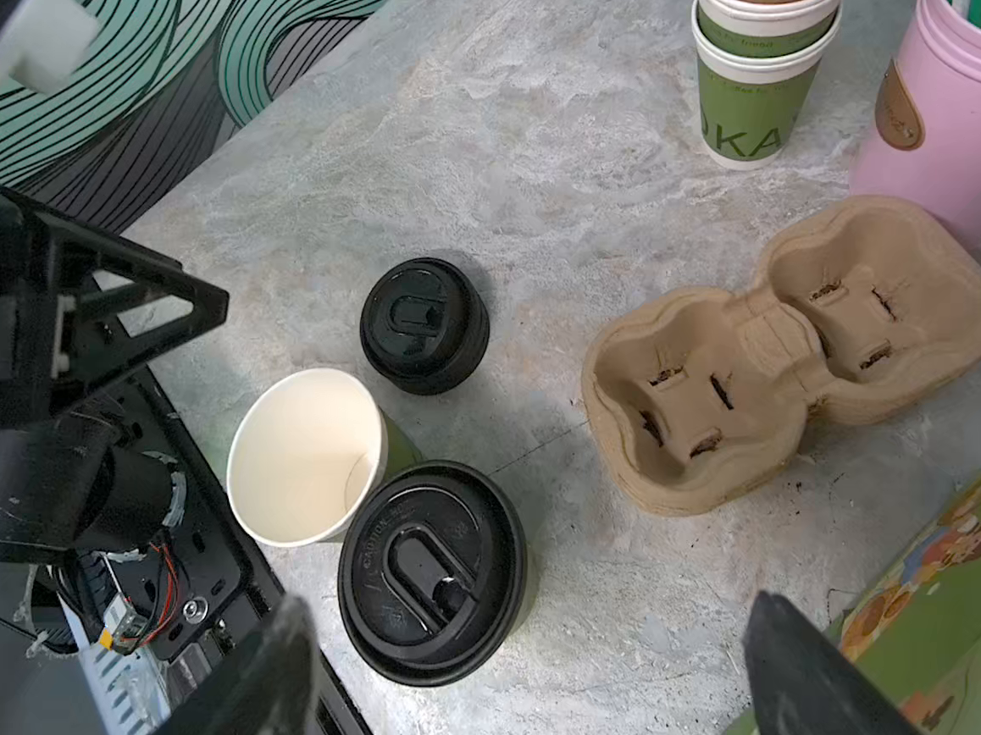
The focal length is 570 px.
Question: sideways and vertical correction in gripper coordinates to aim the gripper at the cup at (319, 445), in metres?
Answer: It's 0.126 metres left and 0.150 metres down.

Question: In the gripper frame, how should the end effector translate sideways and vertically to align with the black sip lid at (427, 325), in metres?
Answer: Go 0.063 metres left and 0.103 metres down.

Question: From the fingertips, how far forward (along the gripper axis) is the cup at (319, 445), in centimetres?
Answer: Roughly 22.3 centimetres ahead of the tips.

